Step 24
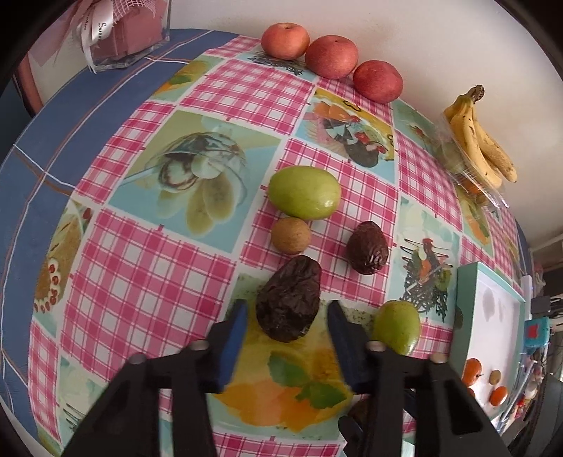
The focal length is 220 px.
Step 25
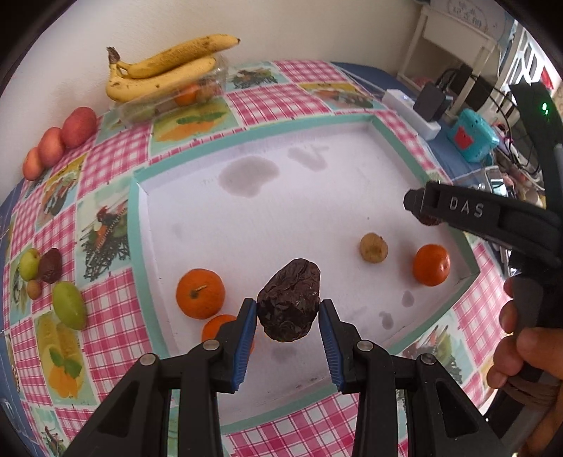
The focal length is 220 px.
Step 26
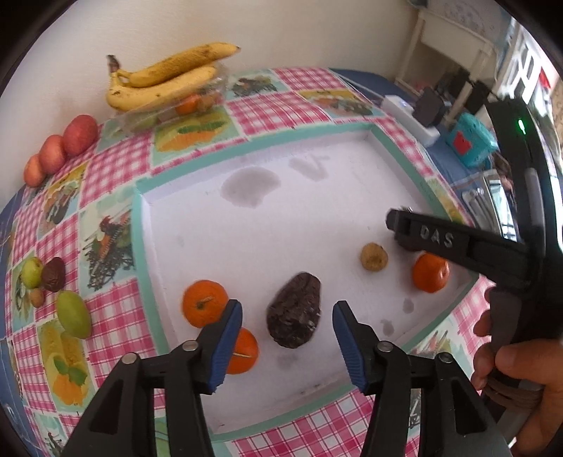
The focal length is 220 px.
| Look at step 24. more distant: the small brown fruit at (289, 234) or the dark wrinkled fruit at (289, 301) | small brown fruit |
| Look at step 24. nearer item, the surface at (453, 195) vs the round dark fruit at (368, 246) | round dark fruit at (368, 246) |
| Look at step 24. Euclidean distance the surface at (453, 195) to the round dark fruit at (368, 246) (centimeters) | 22.4 |
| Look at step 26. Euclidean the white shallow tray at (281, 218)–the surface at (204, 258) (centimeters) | 7.9 |
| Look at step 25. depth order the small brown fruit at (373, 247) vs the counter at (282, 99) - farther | counter |
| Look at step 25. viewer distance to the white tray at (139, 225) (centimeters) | 16.2 |
